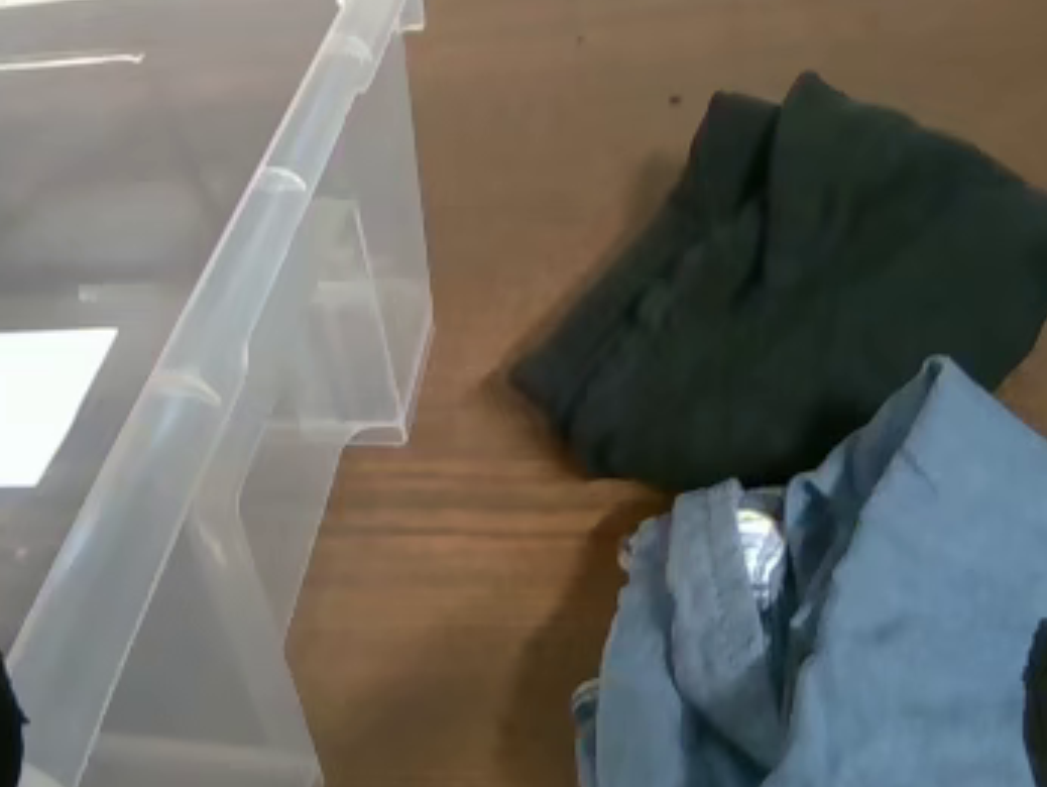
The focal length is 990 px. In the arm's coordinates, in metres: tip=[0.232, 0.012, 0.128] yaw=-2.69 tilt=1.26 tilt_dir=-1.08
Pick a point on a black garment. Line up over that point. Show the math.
Black garment: pixel (848, 249)
Going straight down, the gripper lands: below the image
Offset right in the image ≈ 0.091 m
Offset up in the image ≈ 0.171 m
Image right, in the arm's axes = (cos(yaw), sin(yaw)) = (cos(-2.69), sin(-2.69)) = (-0.900, -0.436)
Image up, in the arm's axes = (-sin(yaw), cos(yaw)) = (0.436, -0.900)
Move = offset right × image right + offset up × image up = 0.091 × (-0.900, -0.436) + 0.171 × (0.436, -0.900) = (-0.007, -0.194) m
Target = tip + move = (0.232, 0.012) + (-0.007, -0.194) = (0.225, -0.182) m
Length of the move = √((-0.007)² + (-0.194)²) = 0.194 m
Lined up before moving (within 0.02 m)? 0.194 ≥ 0.02, so no
